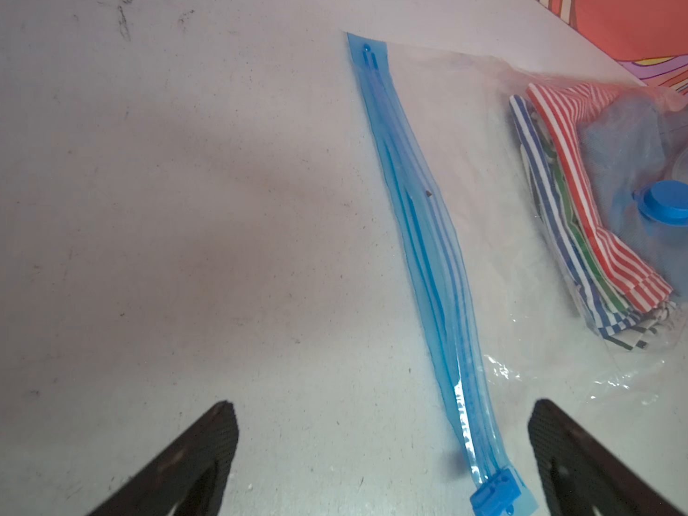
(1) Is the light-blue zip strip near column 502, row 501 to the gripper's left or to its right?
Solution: right
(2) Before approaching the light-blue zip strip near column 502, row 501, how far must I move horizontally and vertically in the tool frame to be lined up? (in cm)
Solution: right 7.3, then down 12.5
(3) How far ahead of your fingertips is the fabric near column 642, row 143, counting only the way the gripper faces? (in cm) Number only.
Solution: 27.4
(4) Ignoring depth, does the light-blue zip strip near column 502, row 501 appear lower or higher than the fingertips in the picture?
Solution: lower
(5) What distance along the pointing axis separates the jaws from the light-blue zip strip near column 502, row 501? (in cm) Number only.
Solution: 3.9
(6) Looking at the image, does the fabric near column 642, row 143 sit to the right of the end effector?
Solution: yes
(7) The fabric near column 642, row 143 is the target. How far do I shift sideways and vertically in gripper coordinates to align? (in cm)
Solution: right 27.5, then up 2.7
